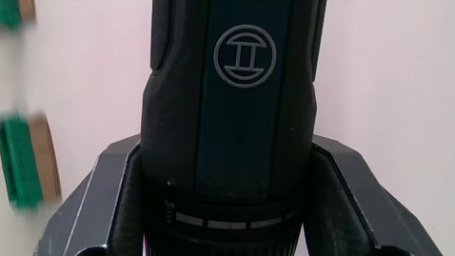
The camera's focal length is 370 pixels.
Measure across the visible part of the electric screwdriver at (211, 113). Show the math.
True span ~ 3.5 cm
Edges: (142, 108), (313, 121)
Span in pixels = sqrt((313 - 142)**2 + (121 - 108)**2) = 171 px
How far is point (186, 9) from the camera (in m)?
0.067
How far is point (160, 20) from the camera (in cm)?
7.1
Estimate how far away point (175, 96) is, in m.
0.071
